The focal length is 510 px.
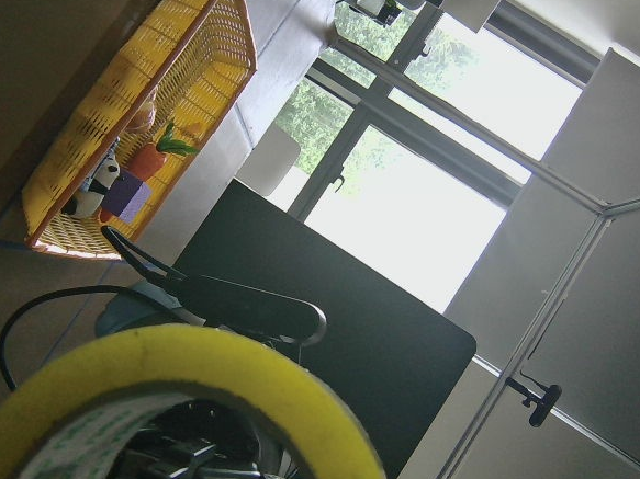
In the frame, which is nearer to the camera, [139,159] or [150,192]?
[139,159]

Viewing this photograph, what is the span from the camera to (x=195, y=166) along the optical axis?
108.0cm

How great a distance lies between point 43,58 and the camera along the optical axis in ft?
1.634

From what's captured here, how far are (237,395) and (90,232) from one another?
66.0 cm

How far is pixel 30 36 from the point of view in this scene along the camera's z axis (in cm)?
46.6

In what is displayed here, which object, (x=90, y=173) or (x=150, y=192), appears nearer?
(x=90, y=173)

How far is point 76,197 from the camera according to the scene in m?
0.611

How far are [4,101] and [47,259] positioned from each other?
314 mm

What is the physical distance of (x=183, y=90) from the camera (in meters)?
0.804

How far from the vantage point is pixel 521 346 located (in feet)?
4.578

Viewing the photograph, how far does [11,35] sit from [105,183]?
21.9 cm

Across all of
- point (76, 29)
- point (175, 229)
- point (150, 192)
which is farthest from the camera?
point (175, 229)

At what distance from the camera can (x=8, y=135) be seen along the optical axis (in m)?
0.516

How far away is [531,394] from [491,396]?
0.336 ft

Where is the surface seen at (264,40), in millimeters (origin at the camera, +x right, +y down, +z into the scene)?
(-110, -394, 1007)

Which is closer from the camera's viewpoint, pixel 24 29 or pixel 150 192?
pixel 24 29

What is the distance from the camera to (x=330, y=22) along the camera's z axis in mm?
1371

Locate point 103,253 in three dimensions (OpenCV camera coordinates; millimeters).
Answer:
(-319, 21, 750)

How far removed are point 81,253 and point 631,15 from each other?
271.2 cm

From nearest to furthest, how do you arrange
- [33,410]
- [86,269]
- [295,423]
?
1. [33,410]
2. [295,423]
3. [86,269]

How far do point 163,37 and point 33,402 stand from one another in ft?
1.834

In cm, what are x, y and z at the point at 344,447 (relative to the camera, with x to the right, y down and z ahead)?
(0.8, 6.7, 16.3)

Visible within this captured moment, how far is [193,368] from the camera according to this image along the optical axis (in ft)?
0.564
